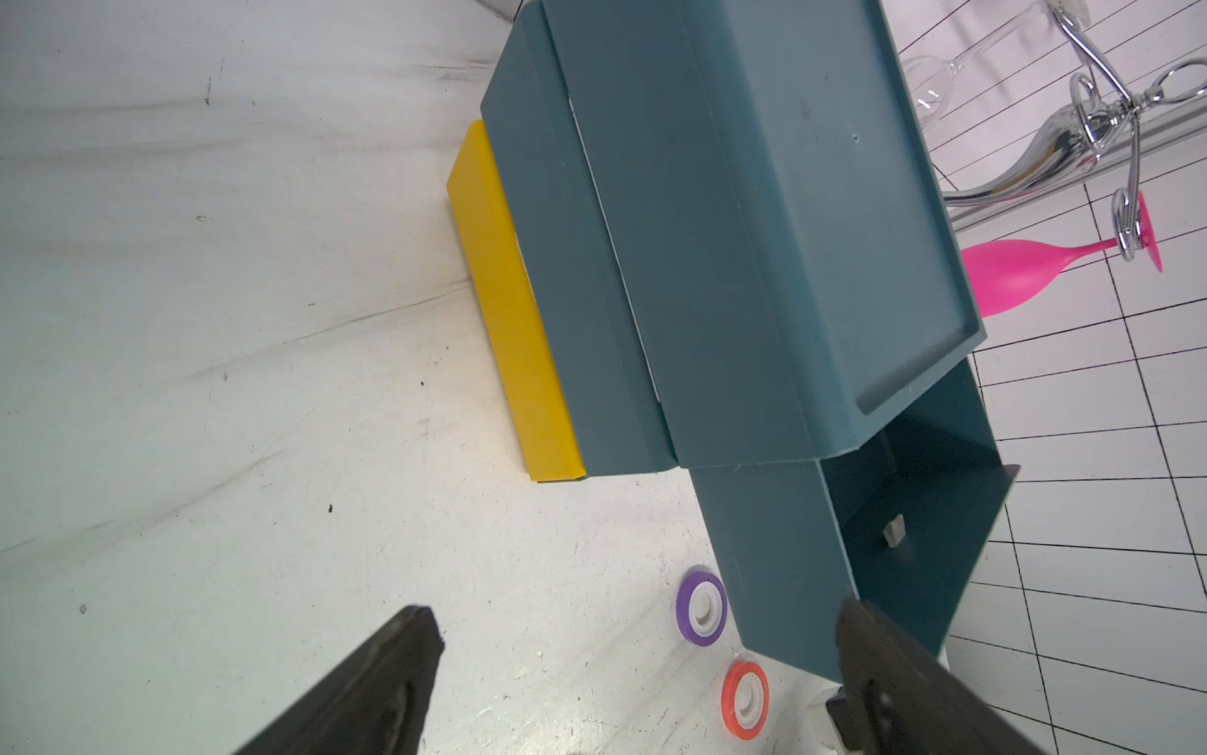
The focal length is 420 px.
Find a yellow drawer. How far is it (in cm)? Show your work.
Pixel: (516, 314)
Opposite edges: (462, 146), (559, 480)
Size in the image = sqrt((559 - 462)**2 + (480 - 146)**2) = 348 px
Physical size ~ 19.7 cm
Depth = focal length * physical size / size in the image = 420 * 19.7 / 348 = 23.8 cm
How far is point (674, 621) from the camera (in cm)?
35.3
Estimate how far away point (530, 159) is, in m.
0.202
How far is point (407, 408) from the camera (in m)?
0.258
